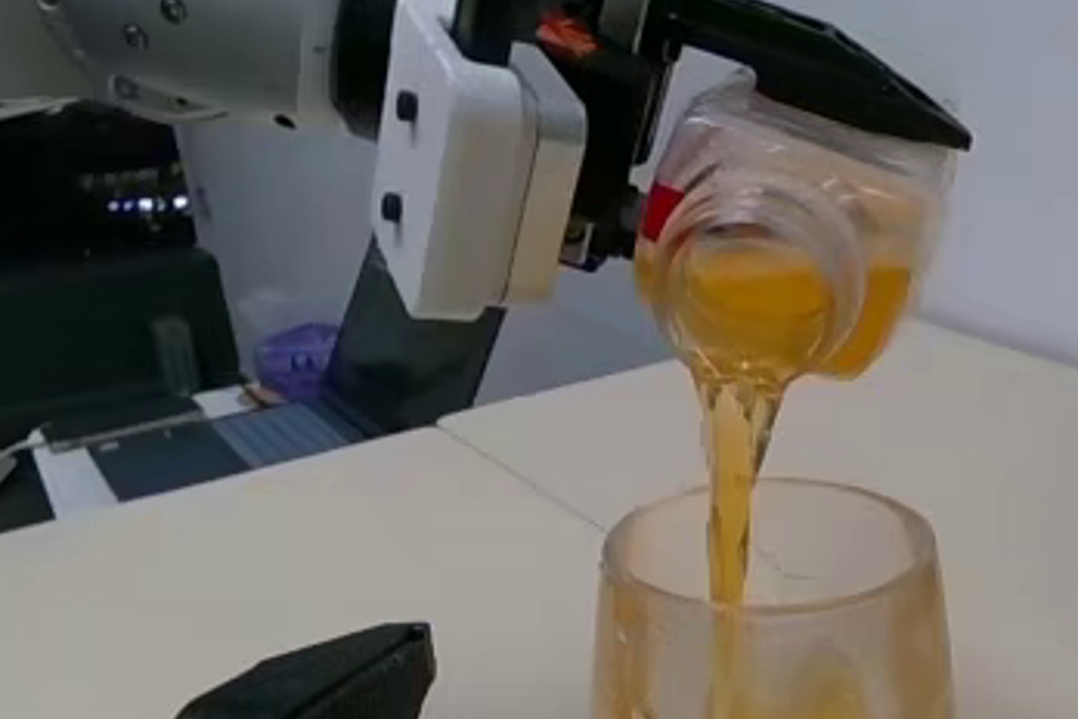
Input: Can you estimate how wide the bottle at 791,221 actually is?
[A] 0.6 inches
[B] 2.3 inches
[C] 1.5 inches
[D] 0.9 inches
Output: [B]
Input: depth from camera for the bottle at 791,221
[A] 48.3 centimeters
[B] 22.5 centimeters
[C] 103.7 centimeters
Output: [B]
